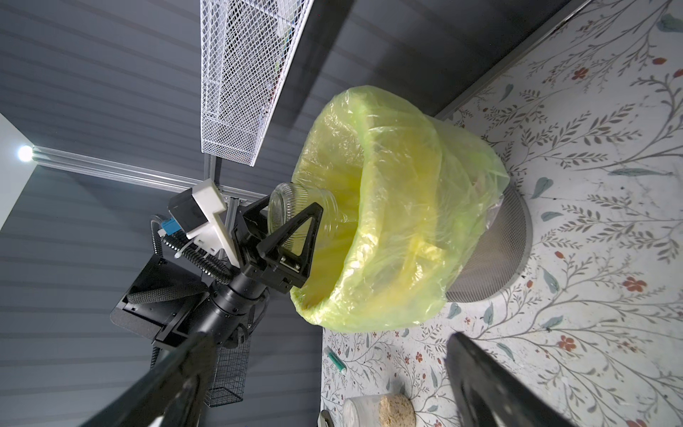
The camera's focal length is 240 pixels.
### What margin of depth does the squat wide jar at (294, 199) have over the spot at pixel (311, 232)?
Seen from the camera, the squat wide jar at (294, 199) lies further off than the spot at pixel (311, 232) by about 0.05 m.

### Is the spot at pixel (613, 117) more in the foreground than the spot at pixel (463, 243)? Yes or no?
No

### How much distance separates the camera from the spot at pixel (604, 375)?
The spot at pixel (604, 375) has a depth from the camera of 0.25 m.

### Report the depth value at the spot at pixel (592, 106).
In camera coordinates, the spot at pixel (592, 106) has a depth of 0.30 m.

### Could you estimate how far the spot at pixel (258, 137) is from the camera?
The spot at pixel (258, 137) lies at roughly 0.47 m from the camera.

